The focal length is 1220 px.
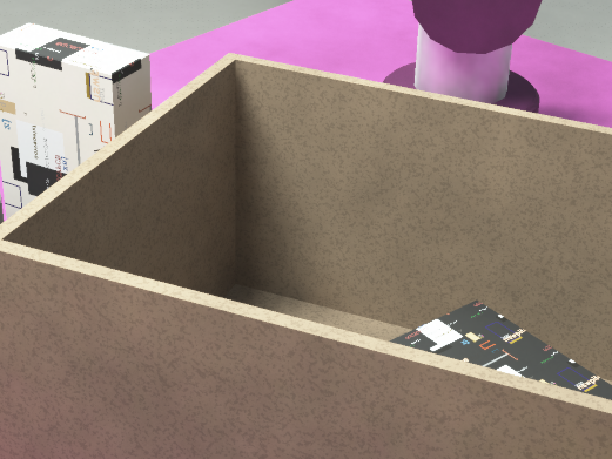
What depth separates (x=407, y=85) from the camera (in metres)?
1.07

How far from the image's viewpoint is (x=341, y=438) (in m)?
0.53

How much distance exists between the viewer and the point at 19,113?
76.7 centimetres

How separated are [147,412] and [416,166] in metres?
0.26

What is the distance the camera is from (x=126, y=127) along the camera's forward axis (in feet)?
2.44

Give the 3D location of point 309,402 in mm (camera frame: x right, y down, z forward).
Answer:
(2, 74, 529)

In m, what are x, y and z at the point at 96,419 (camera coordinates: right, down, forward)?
(-0.099, 0.090, 0.588)

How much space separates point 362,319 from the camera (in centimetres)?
81.5

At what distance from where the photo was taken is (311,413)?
1.745 ft

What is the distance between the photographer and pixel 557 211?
2.371 ft

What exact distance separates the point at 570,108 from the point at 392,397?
2.216 ft

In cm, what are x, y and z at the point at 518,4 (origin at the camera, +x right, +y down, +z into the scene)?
(17.1, -18.1, 97.1)

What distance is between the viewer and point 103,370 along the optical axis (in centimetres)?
57.1

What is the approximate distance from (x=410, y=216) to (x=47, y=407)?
270 mm

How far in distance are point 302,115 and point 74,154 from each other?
14.2 cm

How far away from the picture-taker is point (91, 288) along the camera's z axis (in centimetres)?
55.0
